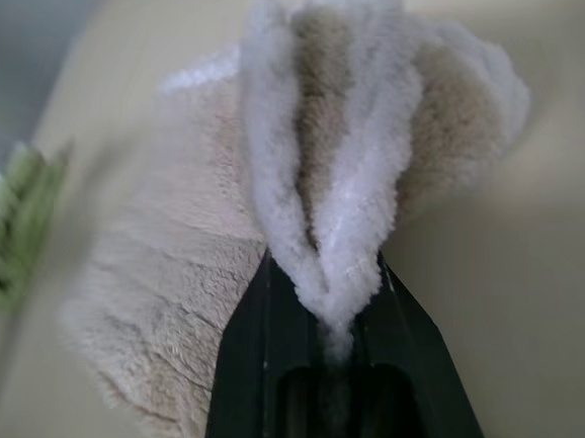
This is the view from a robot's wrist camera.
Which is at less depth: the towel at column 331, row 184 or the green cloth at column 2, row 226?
the towel

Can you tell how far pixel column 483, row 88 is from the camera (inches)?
3.2 inches

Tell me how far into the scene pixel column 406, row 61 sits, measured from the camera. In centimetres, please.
6.3 centimetres

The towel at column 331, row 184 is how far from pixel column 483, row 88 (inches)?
1.6 inches

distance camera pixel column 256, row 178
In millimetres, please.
67 millimetres

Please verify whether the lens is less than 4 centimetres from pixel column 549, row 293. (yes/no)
no

